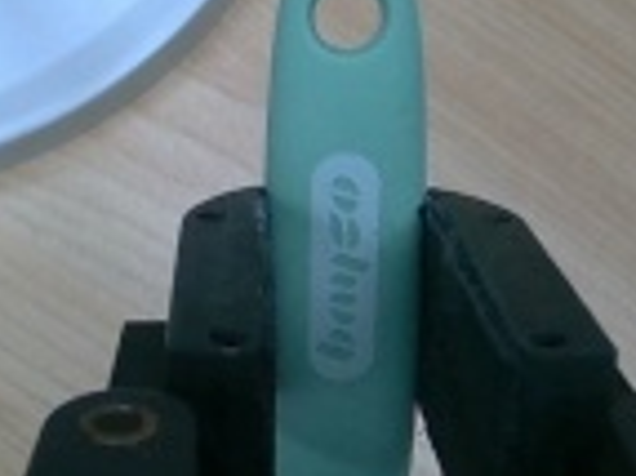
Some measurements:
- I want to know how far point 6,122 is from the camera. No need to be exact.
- 0.21 m
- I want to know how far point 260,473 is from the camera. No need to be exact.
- 0.08 m
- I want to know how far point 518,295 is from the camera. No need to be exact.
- 0.08 m
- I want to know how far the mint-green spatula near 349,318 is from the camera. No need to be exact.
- 0.10 m
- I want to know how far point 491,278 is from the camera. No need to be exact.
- 0.09 m
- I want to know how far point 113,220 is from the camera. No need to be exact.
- 0.21 m
